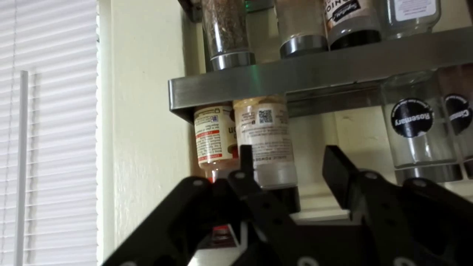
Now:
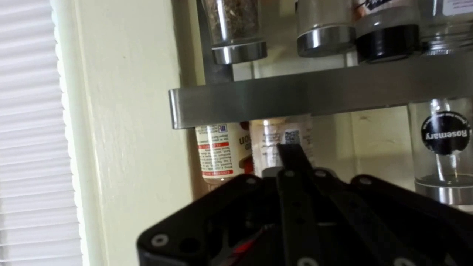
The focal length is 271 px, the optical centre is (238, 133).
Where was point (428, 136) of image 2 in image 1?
[397, 123]
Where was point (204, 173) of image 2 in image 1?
[199, 159]
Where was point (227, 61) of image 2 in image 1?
[221, 67]
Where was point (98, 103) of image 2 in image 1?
[120, 108]
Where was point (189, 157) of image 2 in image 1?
[190, 151]
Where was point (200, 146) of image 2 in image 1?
[197, 136]
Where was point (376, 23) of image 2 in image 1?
[342, 31]
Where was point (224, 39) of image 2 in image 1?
[219, 51]
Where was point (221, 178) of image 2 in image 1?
[212, 162]
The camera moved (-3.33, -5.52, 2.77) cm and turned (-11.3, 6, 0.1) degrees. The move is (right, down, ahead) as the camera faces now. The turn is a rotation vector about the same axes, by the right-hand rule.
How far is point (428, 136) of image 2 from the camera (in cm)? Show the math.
Same point in image 1: (397, 123)
Lens distortion: small
Corrected for the turn = (397, 123) rotated by (11.3, -6, -0.1) degrees = (364, 70)
Parallax in y = 70 - 136 = -66 px
Pixels from centre = 70 - 133 = -63 px
Depth = (focal length * move down - pixels from centre * move ahead) / parallax = (271 * (-5.52) - (-63) * 2.77) / (-66) = (-1495.92 - (-174.51)) / (-66) = -1321.41 / (-66) = 20.0 cm
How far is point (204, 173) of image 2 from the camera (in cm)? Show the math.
Same point in image 1: (199, 159)
Lens distortion: small
Corrected for the turn = (199, 159) rotated by (11.3, -6, -0.1) degrees = (169, 105)
Parallax in y = 105 - 173 = -68 px
Pixels from centre = 105 - 133 = -28 px
Depth = (focal length * move down - pixels from centre * move ahead) / parallax = (271 * (-5.52) - (-28) * 2.77) / (-68) = (-1495.92 - (-77.56)) / (-68) = -1418.36 / (-68) = 20.9 cm
